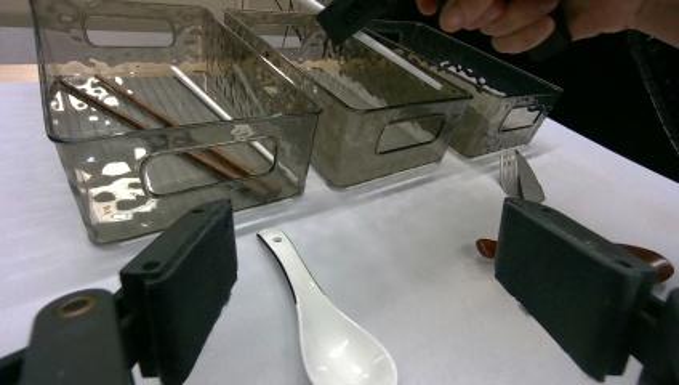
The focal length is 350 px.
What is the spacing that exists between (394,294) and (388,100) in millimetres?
281

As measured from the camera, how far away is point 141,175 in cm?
19.4

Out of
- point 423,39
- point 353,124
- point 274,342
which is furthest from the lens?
point 423,39

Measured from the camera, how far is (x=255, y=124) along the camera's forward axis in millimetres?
214

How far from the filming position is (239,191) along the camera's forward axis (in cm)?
24.3

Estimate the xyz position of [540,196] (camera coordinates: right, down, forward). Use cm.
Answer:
(20.1, 0.4, 34.6)

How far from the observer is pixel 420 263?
0.255m

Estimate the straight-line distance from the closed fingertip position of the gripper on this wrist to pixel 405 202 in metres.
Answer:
0.202

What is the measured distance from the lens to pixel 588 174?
435 mm

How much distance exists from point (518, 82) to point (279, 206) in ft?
1.246

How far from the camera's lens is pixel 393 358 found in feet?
0.636

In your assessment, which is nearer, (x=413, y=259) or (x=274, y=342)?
(x=274, y=342)

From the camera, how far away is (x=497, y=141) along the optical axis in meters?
0.406

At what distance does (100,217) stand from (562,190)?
434mm

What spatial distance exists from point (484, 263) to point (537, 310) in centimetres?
19.7

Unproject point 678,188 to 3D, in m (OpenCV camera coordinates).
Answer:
(0.446, -0.006, 0.455)

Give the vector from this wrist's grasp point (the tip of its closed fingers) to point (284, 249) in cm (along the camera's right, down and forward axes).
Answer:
(-4.5, 2.9, 11.0)

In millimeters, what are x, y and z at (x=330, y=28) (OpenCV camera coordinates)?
(-6, -104, 220)

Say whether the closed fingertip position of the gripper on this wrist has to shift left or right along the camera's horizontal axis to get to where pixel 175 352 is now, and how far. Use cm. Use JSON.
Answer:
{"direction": "left", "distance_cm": 4.0}

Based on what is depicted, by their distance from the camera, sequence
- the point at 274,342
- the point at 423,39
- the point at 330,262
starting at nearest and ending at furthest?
the point at 274,342 → the point at 330,262 → the point at 423,39

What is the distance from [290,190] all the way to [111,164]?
124 mm

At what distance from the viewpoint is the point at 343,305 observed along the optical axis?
8.43 inches

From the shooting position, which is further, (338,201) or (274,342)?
(338,201)

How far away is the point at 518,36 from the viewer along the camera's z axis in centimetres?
20.8

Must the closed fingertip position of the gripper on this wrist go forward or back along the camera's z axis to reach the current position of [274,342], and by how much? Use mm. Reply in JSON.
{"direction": "forward", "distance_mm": 73}

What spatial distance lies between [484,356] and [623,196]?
0.332 meters

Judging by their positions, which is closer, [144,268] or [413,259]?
[144,268]
